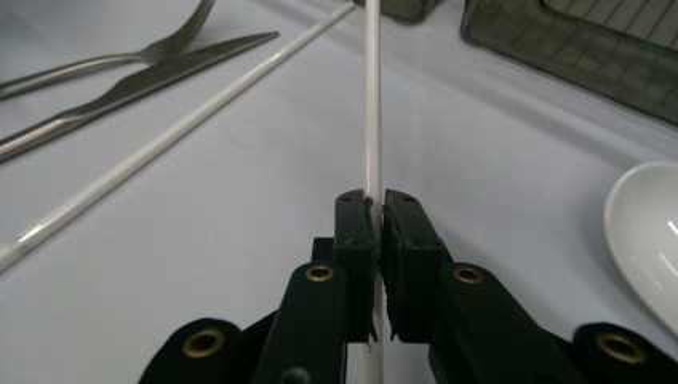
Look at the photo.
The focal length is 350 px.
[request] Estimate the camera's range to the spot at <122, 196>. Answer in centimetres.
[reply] It's about 16.7 centimetres away.
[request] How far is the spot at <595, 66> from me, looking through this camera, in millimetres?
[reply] About 153 millimetres from the camera.
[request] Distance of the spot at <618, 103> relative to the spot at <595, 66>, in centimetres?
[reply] About 2.2 centimetres.
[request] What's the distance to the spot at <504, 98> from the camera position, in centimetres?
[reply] 16.8 centimetres.
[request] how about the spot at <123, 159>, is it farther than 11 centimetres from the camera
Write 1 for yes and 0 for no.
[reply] 1
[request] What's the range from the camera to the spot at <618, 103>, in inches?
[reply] 6.3 inches, roughly.
